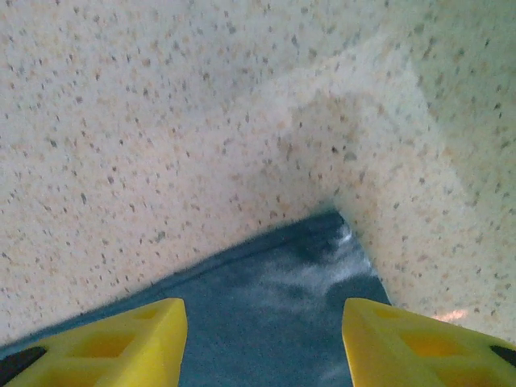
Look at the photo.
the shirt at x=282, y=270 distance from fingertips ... 6 centimetres
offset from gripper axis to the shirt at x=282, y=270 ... right 1 centimetre, down 3 centimetres
